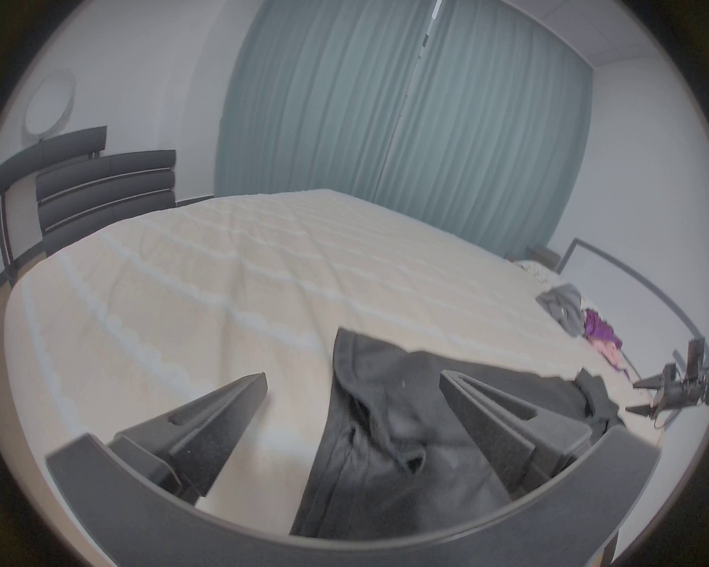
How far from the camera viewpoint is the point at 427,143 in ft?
3.90

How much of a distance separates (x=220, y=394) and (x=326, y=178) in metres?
1.67

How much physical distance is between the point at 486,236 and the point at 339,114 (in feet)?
5.13

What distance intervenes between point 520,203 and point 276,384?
2.00 meters

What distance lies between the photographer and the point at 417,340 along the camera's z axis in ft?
0.65

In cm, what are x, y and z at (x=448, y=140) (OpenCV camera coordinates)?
(71.9, -108.4, 114.1)

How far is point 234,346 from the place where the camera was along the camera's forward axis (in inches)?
5.00

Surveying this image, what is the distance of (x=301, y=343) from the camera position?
15.2 centimetres

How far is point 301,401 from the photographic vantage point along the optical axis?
4.42 inches

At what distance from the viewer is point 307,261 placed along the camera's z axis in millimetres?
267

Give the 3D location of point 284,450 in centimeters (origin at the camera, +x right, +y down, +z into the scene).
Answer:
(-3.9, 9.5, 8.3)

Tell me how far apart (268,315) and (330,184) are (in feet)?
5.11

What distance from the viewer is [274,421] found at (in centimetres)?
9.6

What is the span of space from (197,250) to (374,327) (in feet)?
0.80

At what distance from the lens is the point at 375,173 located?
1371mm

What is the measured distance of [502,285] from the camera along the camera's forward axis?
1.713 feet

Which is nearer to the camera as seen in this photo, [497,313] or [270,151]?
[497,313]

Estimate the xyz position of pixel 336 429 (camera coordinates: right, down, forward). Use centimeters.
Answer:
(-1.0, 9.1, 10.1)

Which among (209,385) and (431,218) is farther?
(431,218)

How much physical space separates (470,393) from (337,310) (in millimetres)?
149

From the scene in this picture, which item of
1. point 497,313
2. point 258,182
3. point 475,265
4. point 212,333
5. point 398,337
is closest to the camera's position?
point 212,333

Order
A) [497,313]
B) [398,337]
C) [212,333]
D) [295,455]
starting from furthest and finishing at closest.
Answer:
1. [497,313]
2. [398,337]
3. [212,333]
4. [295,455]

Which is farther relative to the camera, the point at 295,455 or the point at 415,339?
the point at 415,339
